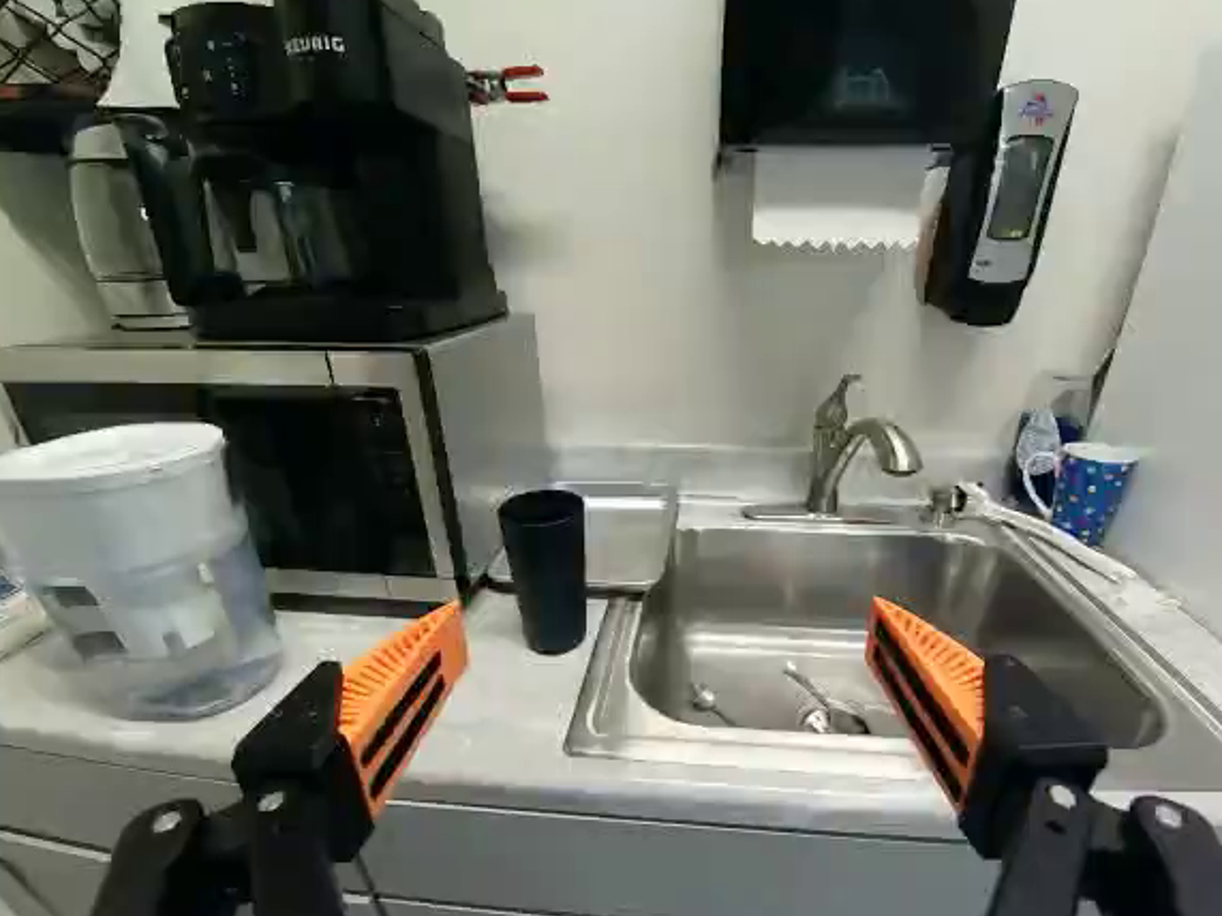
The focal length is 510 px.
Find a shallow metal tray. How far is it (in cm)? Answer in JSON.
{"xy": [623, 536], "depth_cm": 79.1}
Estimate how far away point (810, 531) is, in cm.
82.2
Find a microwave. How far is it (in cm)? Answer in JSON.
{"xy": [461, 422], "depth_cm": 58.1}
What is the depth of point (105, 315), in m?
0.74
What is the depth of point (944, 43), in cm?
50.6
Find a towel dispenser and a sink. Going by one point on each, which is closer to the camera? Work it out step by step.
Towel dispenser: pixel (867, 60), depth ~ 51.5 cm
Sink: pixel (750, 608), depth ~ 86.8 cm
Depths: 51.5 < 86.8
Closer to the camera: towel dispenser
